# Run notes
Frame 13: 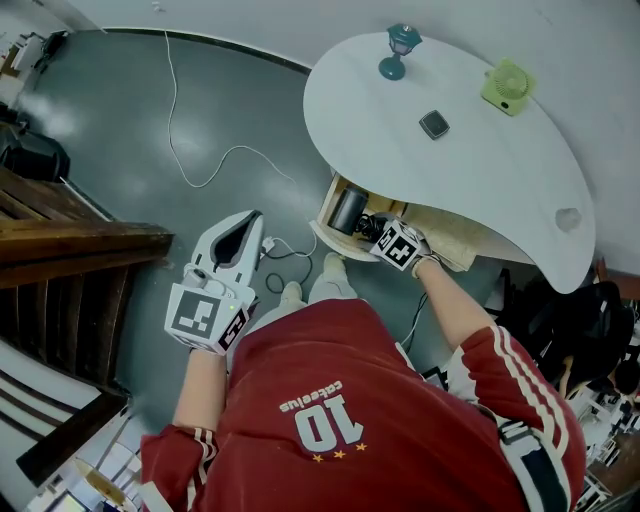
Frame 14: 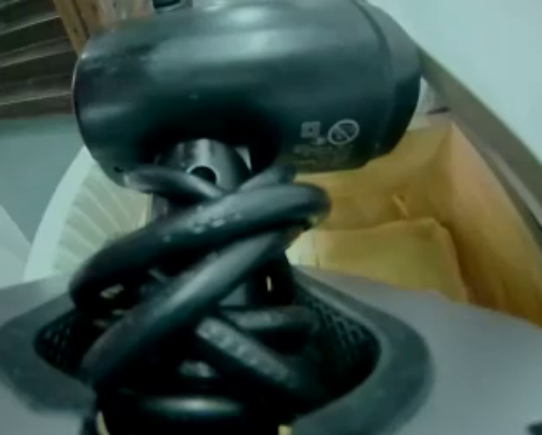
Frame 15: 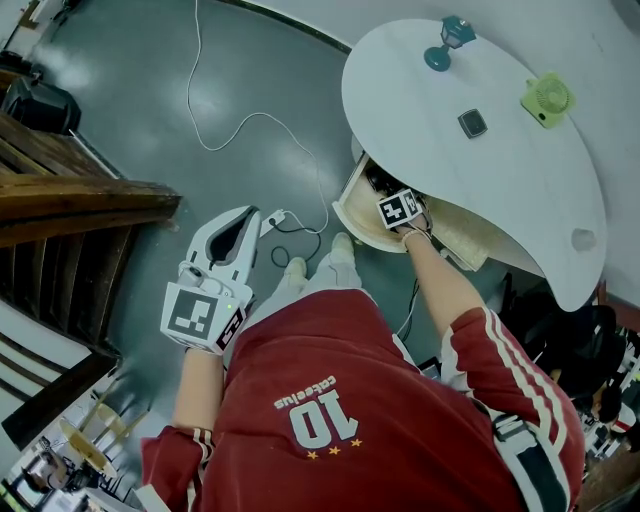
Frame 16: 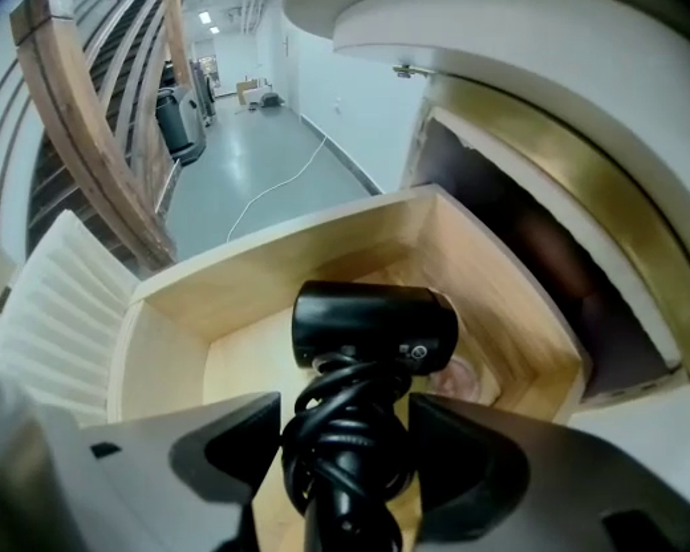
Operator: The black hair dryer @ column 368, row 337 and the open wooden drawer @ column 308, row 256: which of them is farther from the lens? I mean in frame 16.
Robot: the open wooden drawer
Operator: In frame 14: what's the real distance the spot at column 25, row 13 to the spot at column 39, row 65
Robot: 549mm
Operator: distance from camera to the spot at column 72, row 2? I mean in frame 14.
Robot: 482mm
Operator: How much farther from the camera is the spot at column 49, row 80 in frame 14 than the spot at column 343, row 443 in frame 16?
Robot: 875mm
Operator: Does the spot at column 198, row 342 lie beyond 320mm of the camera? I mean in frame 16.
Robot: nope
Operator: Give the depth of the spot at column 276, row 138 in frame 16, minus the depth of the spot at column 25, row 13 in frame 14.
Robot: 800mm
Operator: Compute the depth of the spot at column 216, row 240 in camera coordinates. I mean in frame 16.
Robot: 926mm
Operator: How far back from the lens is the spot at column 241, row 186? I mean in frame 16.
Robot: 1186mm
